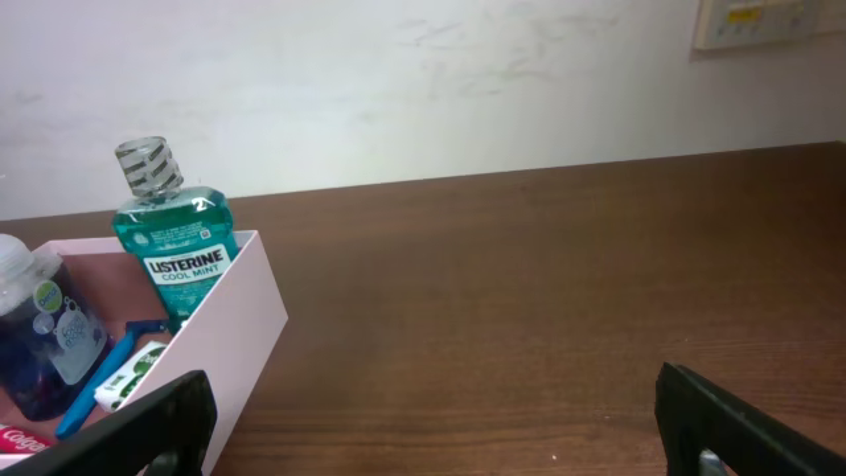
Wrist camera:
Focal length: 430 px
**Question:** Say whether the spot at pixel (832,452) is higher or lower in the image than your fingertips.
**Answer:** lower

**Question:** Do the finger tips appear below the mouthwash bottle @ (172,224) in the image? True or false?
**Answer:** true

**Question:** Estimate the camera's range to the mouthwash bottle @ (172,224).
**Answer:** 299 mm

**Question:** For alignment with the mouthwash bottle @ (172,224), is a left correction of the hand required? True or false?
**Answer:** true

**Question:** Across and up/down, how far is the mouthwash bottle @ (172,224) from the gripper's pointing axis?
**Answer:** left: 174 mm / down: 45 mm

